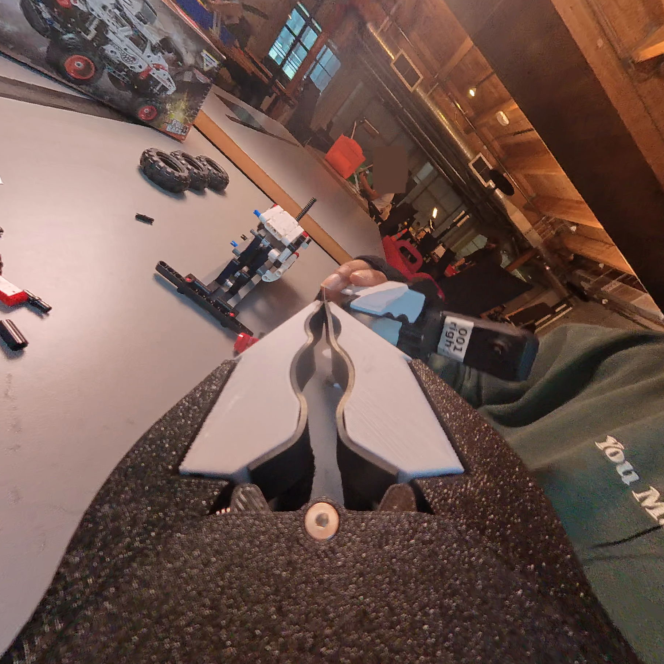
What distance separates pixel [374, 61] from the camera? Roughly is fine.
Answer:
486 cm
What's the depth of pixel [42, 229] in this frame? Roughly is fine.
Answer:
21 cm
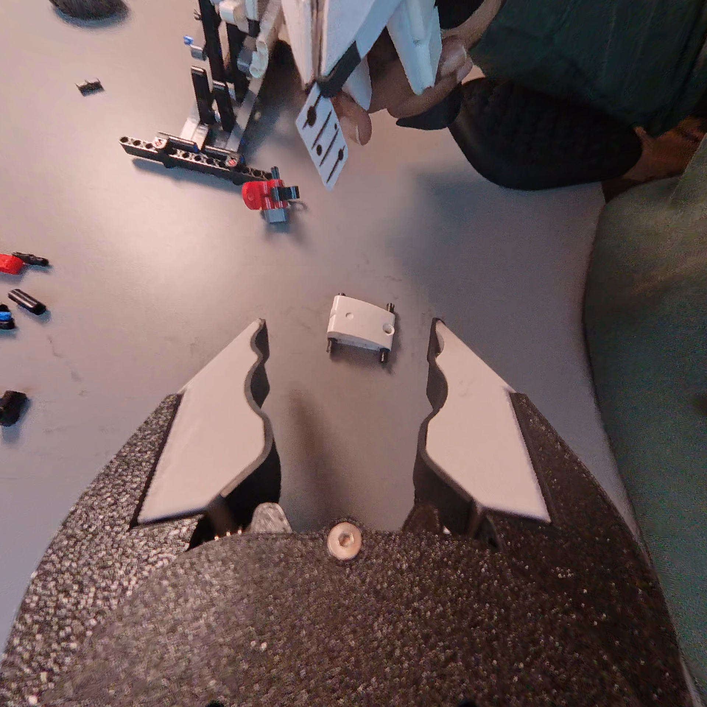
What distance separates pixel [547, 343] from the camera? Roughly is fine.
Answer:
20 cm
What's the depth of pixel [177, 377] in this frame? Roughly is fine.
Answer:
16 cm
